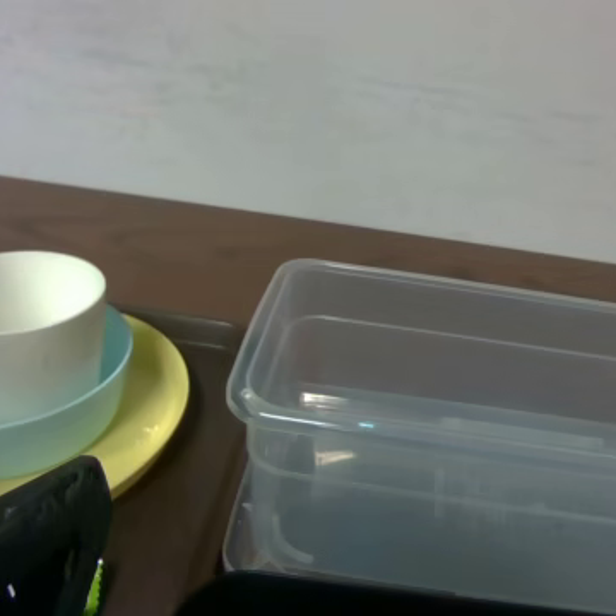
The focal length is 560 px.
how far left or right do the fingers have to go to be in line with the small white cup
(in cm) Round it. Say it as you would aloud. eighteen centimetres left
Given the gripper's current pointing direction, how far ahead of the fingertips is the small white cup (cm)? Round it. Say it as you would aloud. eighteen centimetres
